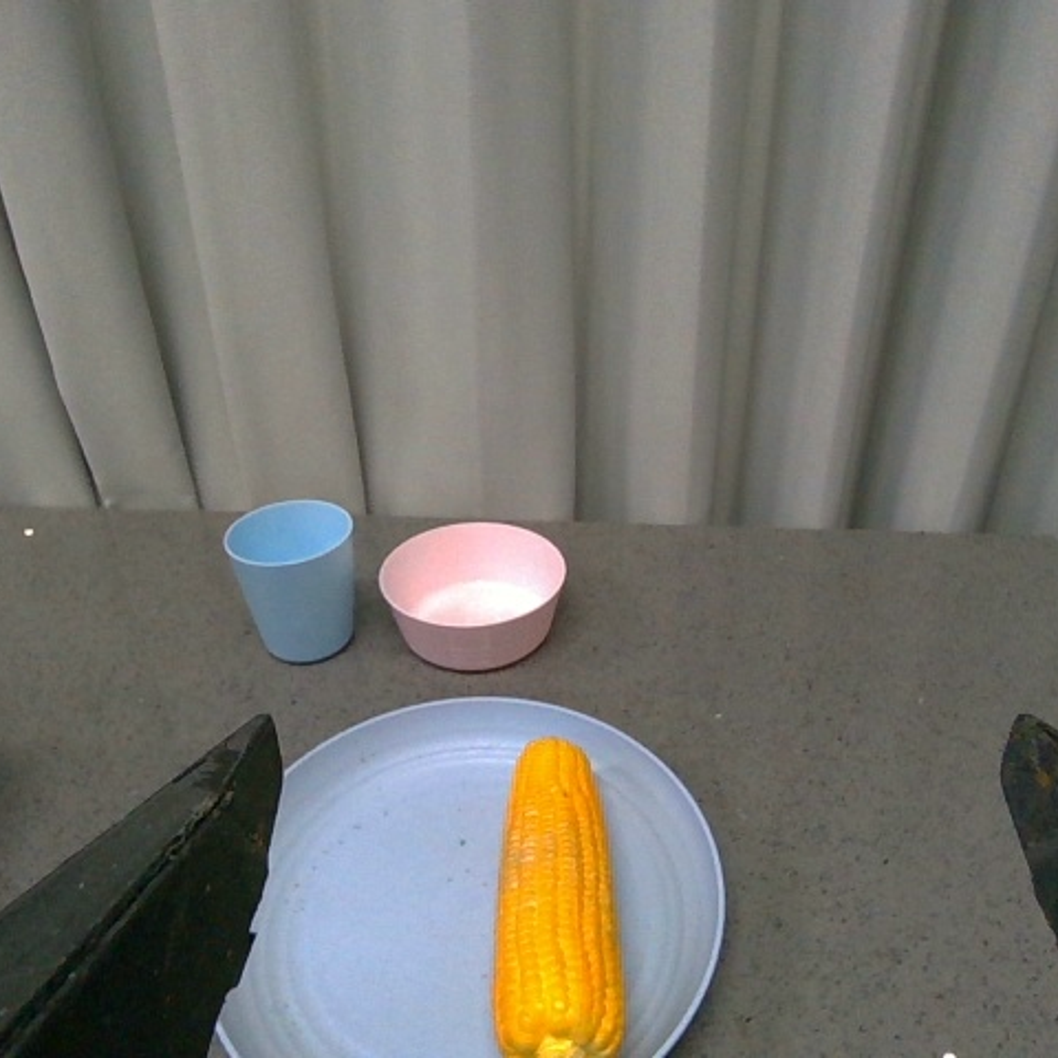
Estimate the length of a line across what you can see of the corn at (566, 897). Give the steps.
Actual size: about 4.7 cm
Edges: (499, 897), (613, 897)
Size in pixels = 613 - 499 = 114 px
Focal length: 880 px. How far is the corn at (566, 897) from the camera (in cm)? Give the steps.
Distance from the camera = focal length * actual size / size in pixels = 880 * 4.7 / 114 = 36.3 cm
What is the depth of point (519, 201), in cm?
58.4
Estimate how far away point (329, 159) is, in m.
0.59
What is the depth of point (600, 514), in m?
0.73
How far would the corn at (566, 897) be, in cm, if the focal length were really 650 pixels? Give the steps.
Distance from the camera = focal length * actual size / size in pixels = 650 * 4.7 / 114 = 26.8 cm
